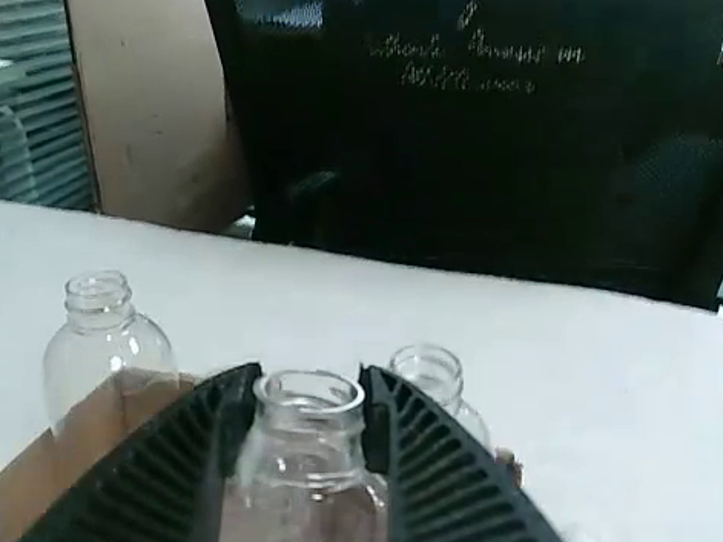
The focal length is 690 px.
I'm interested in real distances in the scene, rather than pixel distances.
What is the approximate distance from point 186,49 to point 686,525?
1.30 m

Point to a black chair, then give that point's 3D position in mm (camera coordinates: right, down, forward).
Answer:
(485, 108), at (96, -126, 548)

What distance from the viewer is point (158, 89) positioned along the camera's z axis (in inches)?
51.78

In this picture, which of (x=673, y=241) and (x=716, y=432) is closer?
(x=716, y=432)

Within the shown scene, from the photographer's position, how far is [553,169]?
1.859ft

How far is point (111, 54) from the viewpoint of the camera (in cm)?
117.2

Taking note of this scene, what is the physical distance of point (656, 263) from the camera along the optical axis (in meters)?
0.61

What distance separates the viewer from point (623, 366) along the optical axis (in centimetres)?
40.3

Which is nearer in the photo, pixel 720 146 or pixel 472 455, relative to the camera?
pixel 472 455

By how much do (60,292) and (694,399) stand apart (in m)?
0.39

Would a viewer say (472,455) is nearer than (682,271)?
Yes

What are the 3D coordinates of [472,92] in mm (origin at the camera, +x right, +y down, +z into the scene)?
(85, -137, 544)

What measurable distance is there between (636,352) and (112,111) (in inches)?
41.34

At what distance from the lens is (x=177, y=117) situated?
54.85 inches

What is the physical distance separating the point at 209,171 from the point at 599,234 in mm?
1128

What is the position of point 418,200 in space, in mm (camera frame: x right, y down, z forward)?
(50, -62, 614)

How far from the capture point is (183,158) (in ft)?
4.78

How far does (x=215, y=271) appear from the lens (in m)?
0.49
